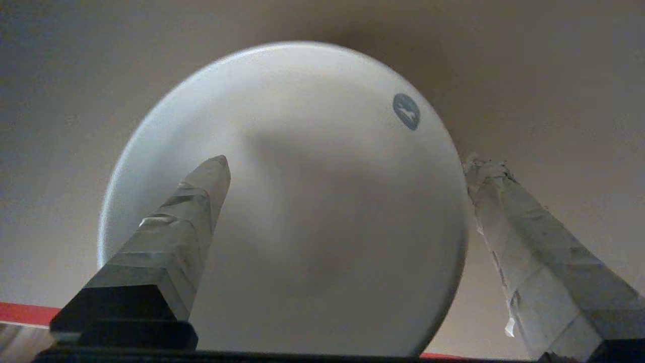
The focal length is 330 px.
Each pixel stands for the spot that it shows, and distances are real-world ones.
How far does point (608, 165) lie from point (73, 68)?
0.31 meters

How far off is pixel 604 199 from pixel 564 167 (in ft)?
0.07

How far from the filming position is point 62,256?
0.18 metres

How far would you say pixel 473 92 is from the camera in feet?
0.53

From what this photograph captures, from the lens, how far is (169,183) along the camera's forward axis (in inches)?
4.83

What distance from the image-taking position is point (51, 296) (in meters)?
0.18

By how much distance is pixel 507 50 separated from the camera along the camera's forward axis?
16.5cm

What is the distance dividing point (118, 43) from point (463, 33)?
0.22 meters

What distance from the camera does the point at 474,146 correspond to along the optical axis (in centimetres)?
15.4

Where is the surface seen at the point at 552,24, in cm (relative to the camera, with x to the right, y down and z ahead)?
(11.7, -8.0, 16.4)

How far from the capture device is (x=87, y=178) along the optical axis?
0.633 feet

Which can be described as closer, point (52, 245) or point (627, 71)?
point (627, 71)

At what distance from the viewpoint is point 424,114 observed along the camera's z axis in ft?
0.35

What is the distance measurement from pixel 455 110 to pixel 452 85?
14 mm

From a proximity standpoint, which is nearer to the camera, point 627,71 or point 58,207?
point 627,71

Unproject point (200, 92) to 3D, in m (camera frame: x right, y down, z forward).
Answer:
(-0.045, -0.033, 0.118)

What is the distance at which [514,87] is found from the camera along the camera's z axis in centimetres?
15.9

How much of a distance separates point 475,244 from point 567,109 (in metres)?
0.08

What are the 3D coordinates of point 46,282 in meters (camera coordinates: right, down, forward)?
(-0.156, 0.056, 0.180)

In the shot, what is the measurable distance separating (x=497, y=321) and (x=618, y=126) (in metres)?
0.10
